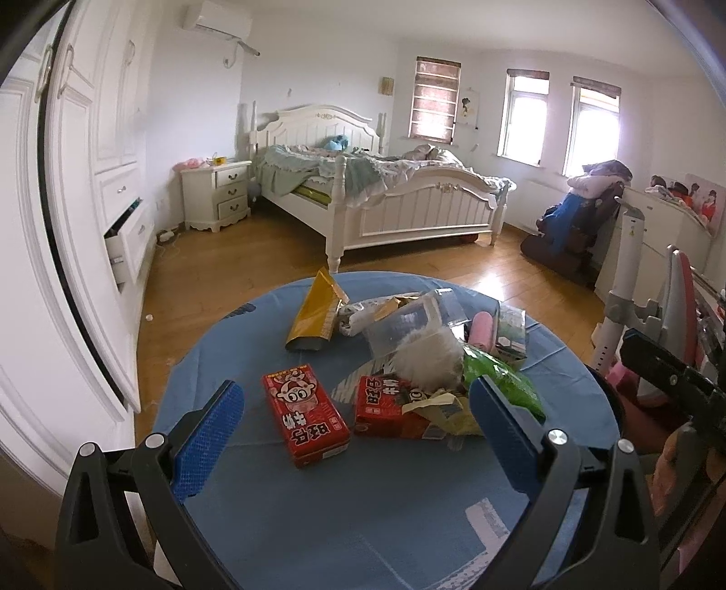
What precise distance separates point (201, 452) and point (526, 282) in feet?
7.720

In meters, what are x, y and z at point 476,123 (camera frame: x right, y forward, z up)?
(1.703, 3.095, 2.554)

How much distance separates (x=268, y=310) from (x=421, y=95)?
4306 millimetres

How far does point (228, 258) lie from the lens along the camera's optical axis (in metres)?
1.817

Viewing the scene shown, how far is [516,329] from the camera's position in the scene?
1.029ft

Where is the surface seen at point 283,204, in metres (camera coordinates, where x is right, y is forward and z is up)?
(-0.606, 2.173, 0.826)

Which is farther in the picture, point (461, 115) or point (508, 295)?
point (461, 115)

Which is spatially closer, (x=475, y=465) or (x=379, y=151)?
(x=475, y=465)

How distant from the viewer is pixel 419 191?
174.4 cm

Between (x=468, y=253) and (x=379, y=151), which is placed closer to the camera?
(x=468, y=253)

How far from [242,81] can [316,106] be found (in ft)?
3.239

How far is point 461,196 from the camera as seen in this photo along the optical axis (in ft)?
6.579

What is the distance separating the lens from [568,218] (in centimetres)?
191.7

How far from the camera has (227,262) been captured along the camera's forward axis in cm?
175.8

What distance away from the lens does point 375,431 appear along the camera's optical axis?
0.706 ft

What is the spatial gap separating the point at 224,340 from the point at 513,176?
3.846 metres

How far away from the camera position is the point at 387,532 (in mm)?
151

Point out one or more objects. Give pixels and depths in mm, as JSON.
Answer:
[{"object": "white bed", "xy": [386, 200], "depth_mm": 1640}, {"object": "gold pouch", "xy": [316, 318], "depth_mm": 307}, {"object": "round blue table", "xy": [363, 508], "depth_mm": 166}, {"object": "nightstand", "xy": [218, 193], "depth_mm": 2105}, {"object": "red carton", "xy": [304, 415], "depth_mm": 198}, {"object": "white fluffy wad", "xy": [427, 356], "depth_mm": 228}]
